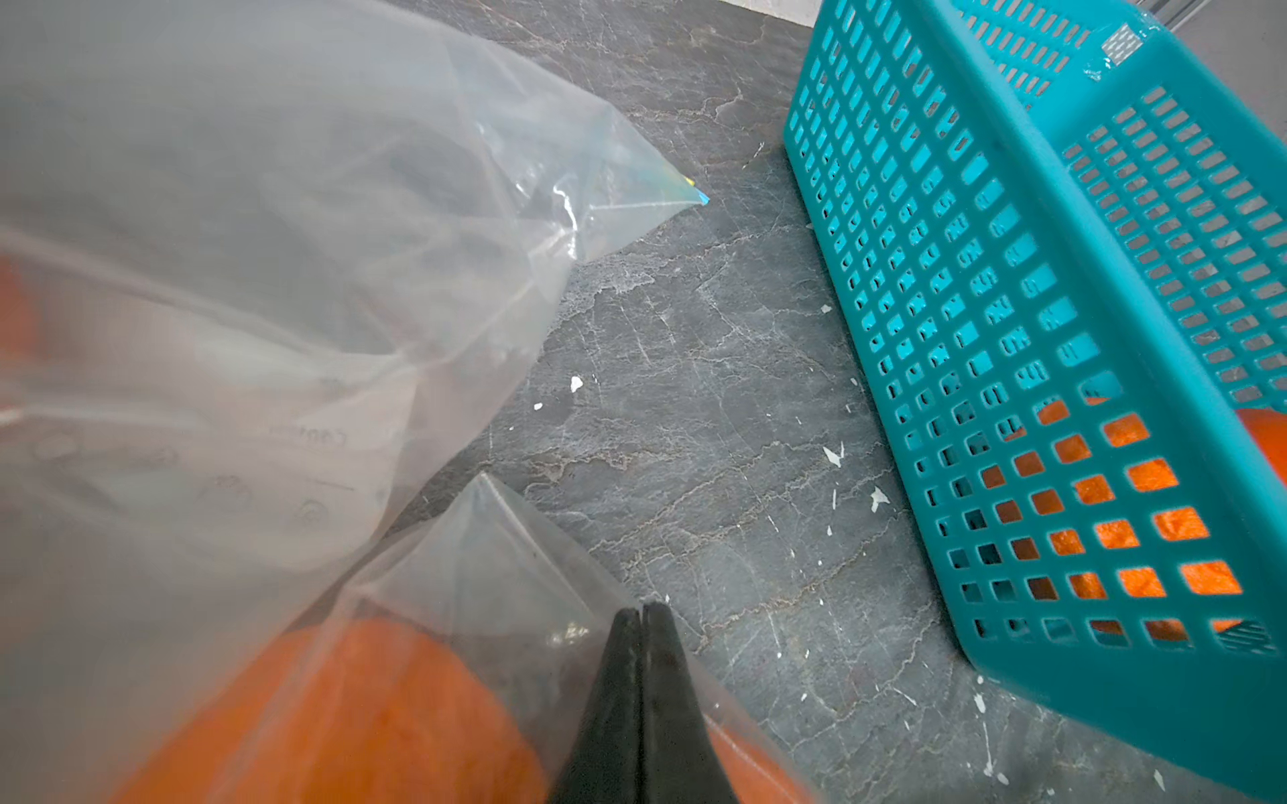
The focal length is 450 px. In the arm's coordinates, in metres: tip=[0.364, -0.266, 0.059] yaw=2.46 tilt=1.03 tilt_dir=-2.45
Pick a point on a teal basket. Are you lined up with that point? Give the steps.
Teal basket: pixel (1052, 230)
Spot straight below the gripper: (597, 645)
Offset right in the picture ≈ 0.095 m
Offset up in the picture ≈ 0.089 m
Picture right, in the arm's axes = (cos(yaw), sin(yaw)) = (cos(2.46), sin(2.46)) = (-0.777, 0.630)
Picture up, in the arm's axes = (-sin(yaw), cos(yaw)) = (-0.630, -0.777)
Move = offset right * picture right + offset up * picture up = 0.095 * (-0.777, 0.630) + 0.089 * (-0.630, -0.777) = (-0.130, -0.009) m
Target = tip + move = (0.364, -0.266) + (-0.130, -0.009) = (0.234, -0.275) m
Length of the move = sqrt((-0.130)^2 + (-0.009)^2) = 0.130 m
Lined up (within 0.02 m)? 0.130 >= 0.02, so no
